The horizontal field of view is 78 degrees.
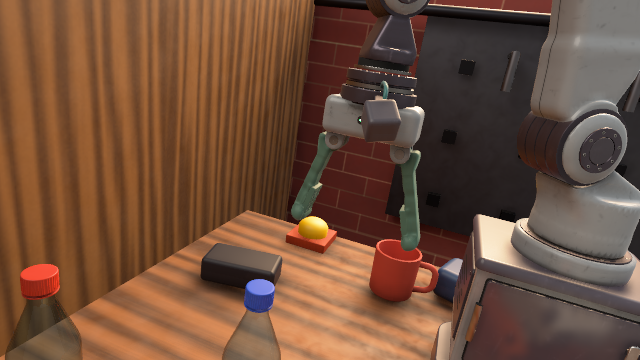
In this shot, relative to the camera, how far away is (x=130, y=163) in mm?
834

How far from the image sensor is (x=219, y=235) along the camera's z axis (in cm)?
84.8

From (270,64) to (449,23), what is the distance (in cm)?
67.7

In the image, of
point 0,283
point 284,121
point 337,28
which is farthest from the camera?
point 337,28

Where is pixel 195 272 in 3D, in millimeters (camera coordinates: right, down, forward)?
(-222, 165, 701)

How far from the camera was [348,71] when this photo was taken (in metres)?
0.352

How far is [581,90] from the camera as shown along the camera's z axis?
37.0 cm

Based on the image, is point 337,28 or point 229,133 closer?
point 229,133

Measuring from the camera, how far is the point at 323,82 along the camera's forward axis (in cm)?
172.2

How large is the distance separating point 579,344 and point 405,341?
0.831 ft

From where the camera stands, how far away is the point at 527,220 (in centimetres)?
49.4

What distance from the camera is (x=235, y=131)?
1.205m

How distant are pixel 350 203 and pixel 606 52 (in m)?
1.473

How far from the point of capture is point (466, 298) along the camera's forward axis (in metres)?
0.462

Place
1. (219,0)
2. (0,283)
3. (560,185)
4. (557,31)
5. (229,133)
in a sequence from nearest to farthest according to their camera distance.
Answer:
(557,31), (560,185), (0,283), (219,0), (229,133)

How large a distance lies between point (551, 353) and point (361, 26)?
144.4cm

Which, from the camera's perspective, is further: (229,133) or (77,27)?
(229,133)

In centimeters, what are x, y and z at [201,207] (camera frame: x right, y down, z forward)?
(-34.1, 7.9, 113.0)

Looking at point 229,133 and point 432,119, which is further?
point 432,119

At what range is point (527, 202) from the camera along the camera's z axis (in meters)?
1.488

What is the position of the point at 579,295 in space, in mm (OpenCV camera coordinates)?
(266, 118, 402)

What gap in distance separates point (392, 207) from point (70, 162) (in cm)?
124.0

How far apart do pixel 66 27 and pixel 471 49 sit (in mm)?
1270
